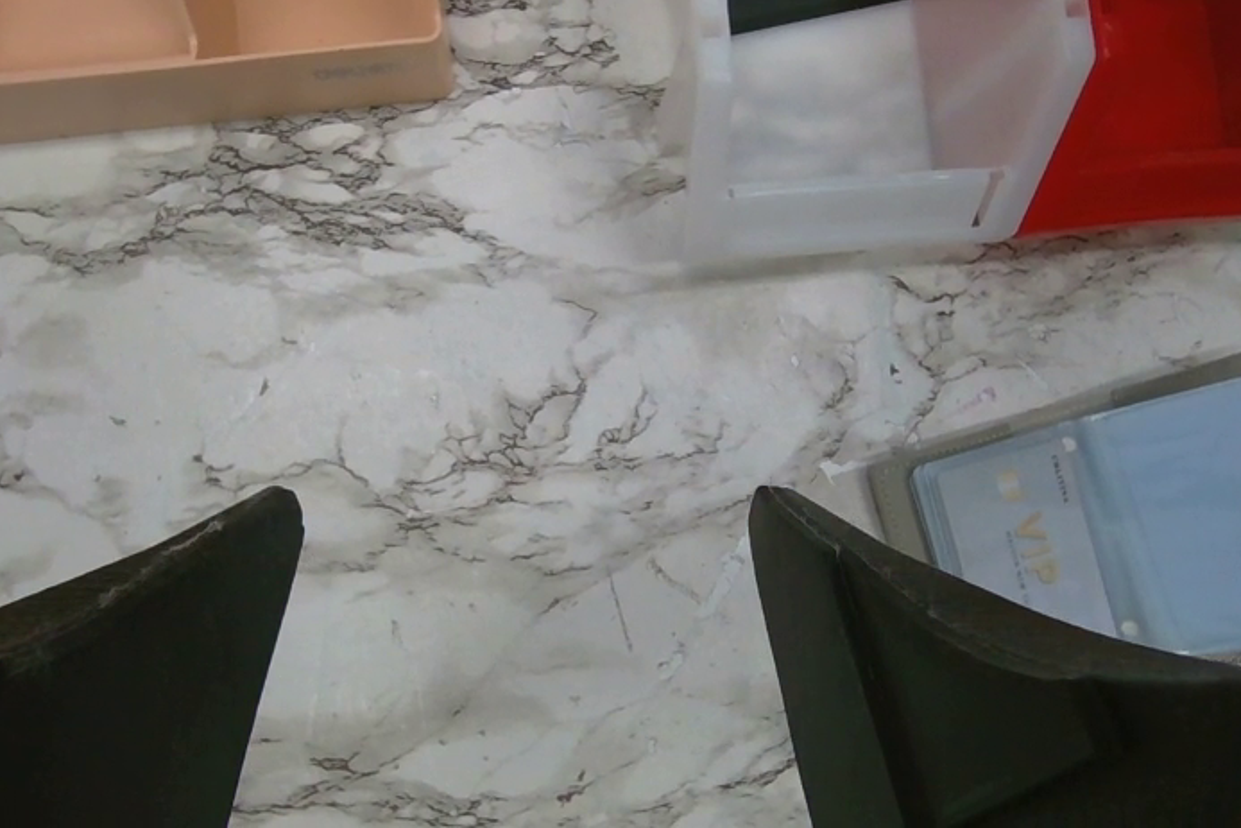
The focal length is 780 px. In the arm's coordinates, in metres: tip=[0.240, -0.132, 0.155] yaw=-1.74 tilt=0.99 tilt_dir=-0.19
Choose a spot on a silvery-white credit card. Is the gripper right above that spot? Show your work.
Silvery-white credit card: pixel (998, 495)
Going straight down, the gripper lands at: (531, 502)
Gap right in the image ≈ 0.172 m
Gap up in the image ≈ 0.002 m
Image right, in the arm's axes = (cos(yaw), sin(yaw)) = (cos(-1.74), sin(-1.74)) = (-0.168, -0.986)
Image up, in the arm's axes = (-sin(yaw), cos(yaw)) = (0.986, -0.168)
Move = gap right * image right + gap up * image up = 0.172 * (-0.168, -0.986) + 0.002 * (0.986, -0.168) = (-0.027, -0.170) m
Goal = tip + move = (0.240, -0.132) + (-0.027, -0.170) = (0.213, -0.302) m
Length of the move = sqrt((-0.027)^2 + (-0.170)^2) = 0.172 m
Lined up (within 0.02 m)? 0.172 >= 0.02, so no
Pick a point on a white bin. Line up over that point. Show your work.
White bin: pixel (987, 29)
Going straight down, the gripper lands at: (531, 502)
Gap right in the image ≈ 0.157 m
Gap up in the image ≈ 0.162 m
Image right, in the arm's axes = (cos(yaw), sin(yaw)) = (cos(-1.74), sin(-1.74)) = (-0.168, -0.986)
Image up, in the arm's axes = (-sin(yaw), cos(yaw)) = (0.986, -0.168)
Move = gap right * image right + gap up * image up = 0.157 * (-0.168, -0.986) + 0.162 * (0.986, -0.168) = (0.133, -0.182) m
Goal = tip + move = (0.240, -0.132) + (0.133, -0.182) = (0.373, -0.314) m
Length of the move = sqrt(0.133^2 + (-0.182)^2) = 0.225 m
Lined up before moving (within 0.02 m)? 0.225 >= 0.02, so no
